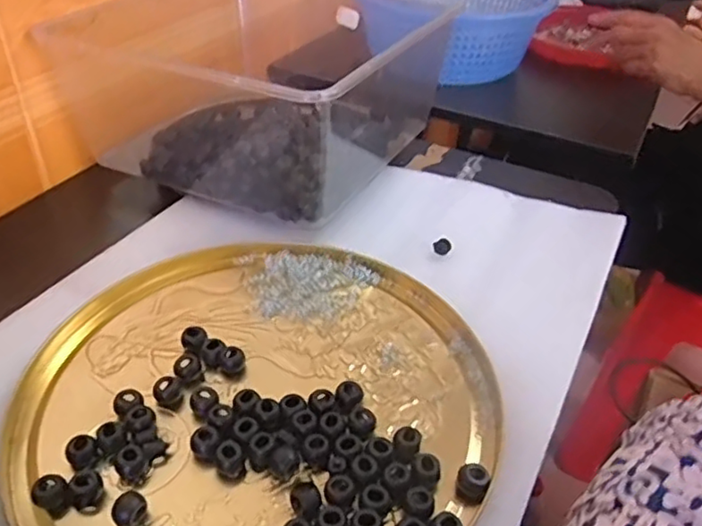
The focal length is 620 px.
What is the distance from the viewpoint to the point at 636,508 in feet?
0.758

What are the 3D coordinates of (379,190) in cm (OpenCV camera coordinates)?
(2.8, -7.1, 61.5)

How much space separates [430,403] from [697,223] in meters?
0.660

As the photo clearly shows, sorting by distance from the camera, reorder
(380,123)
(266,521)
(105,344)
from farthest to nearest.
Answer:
(380,123) > (105,344) > (266,521)

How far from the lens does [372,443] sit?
1.179 ft

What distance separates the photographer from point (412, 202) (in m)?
0.591

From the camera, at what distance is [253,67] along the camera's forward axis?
3.007 ft

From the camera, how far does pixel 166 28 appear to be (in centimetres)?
78.5

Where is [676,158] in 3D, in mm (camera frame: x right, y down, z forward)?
(457, -146, 875)

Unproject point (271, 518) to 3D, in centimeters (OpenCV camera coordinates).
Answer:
(-4.2, 13.6, 33.3)

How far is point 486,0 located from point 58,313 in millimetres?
817

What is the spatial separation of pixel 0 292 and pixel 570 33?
3.085ft

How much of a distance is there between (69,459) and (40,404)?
5.3 cm

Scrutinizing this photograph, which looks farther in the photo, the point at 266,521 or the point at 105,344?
the point at 105,344

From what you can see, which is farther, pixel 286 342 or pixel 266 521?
pixel 286 342

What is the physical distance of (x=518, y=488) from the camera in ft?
1.225

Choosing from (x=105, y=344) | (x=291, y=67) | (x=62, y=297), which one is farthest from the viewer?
(x=291, y=67)

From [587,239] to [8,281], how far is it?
1.683 ft

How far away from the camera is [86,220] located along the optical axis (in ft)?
1.978

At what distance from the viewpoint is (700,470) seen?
0.245 meters

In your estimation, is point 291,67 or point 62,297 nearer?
point 62,297

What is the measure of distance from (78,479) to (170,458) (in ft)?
0.165

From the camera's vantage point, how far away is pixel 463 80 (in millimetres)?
845
